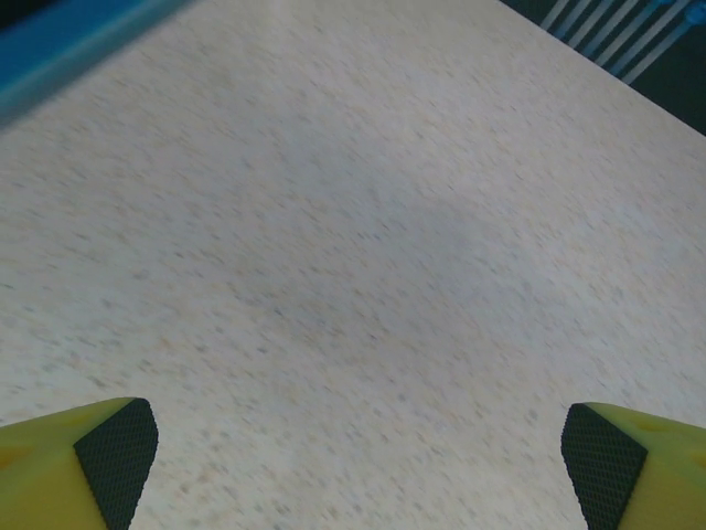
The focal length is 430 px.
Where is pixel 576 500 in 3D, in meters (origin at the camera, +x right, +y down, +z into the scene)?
(0.144, 0.152, 0.274)

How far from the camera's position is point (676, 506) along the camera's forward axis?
2.41 inches

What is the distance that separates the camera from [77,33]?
326 mm

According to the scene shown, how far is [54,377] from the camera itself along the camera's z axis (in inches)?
9.02

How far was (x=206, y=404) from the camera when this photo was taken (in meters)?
0.243

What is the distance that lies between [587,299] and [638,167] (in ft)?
0.588

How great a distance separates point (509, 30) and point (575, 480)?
19.50 inches

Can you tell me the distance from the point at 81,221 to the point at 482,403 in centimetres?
28.3

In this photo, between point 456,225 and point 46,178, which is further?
point 456,225

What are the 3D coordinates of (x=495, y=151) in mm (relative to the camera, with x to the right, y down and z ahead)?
(128, -100, 382)

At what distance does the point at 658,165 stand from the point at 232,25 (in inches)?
17.08

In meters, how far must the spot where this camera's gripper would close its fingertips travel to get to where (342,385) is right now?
0.178

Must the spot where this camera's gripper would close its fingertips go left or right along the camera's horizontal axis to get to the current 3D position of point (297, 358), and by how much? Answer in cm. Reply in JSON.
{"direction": "left", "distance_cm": 3.6}

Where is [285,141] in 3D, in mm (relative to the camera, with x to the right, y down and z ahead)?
(-52, -94, 329)

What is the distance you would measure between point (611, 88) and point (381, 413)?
442mm

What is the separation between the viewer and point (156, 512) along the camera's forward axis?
0.711 feet

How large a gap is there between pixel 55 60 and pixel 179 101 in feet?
0.299

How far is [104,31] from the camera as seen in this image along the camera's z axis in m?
0.332

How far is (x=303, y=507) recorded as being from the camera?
9.23 inches

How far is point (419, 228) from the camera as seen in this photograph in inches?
12.94

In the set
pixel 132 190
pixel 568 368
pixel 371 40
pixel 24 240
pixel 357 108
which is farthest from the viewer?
pixel 371 40

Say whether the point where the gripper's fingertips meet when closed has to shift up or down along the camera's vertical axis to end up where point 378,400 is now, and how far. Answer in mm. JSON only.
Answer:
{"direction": "down", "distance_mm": 51}

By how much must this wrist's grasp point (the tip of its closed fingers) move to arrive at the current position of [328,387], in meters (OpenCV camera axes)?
(-0.016, 0.041, 0.171)

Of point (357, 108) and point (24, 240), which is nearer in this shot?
point (24, 240)

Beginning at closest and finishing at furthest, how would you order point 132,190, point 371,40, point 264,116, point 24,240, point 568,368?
point 24,240
point 132,190
point 568,368
point 264,116
point 371,40

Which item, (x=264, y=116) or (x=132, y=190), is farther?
(x=264, y=116)

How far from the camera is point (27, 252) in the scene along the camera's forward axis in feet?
0.822
